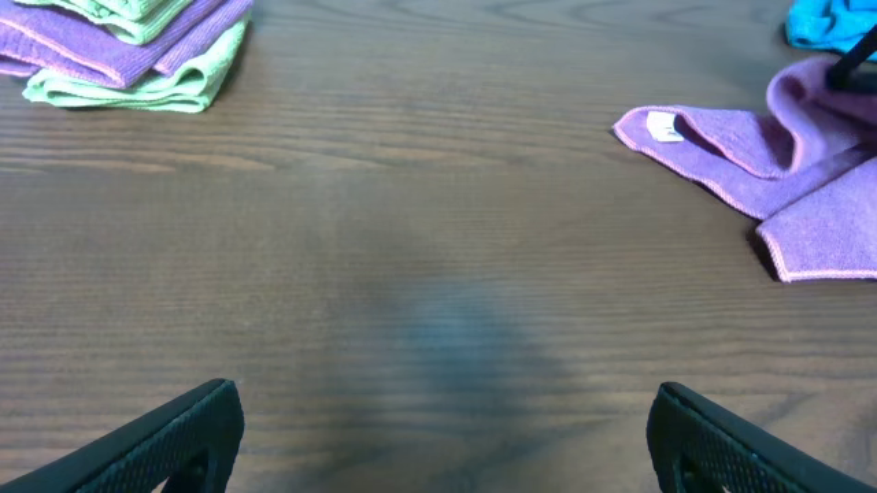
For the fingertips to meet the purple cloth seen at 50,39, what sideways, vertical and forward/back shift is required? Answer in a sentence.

It's 0.250 m to the left, 0.068 m up and 0.239 m forward.

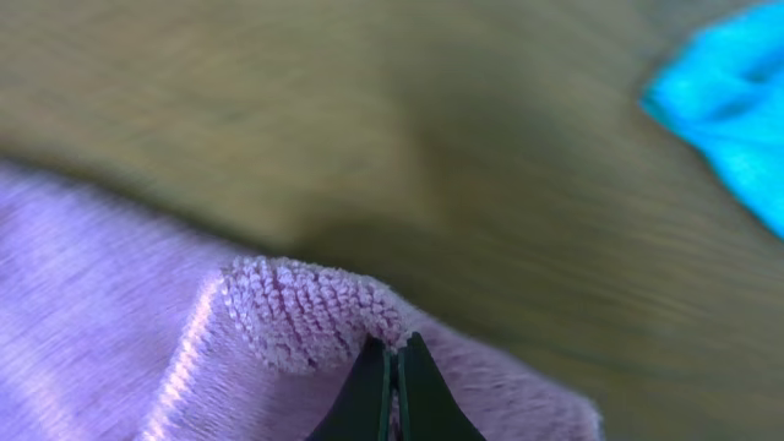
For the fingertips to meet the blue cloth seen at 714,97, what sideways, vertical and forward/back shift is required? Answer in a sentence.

It's 0.179 m to the right, 0.042 m up and 0.155 m forward.

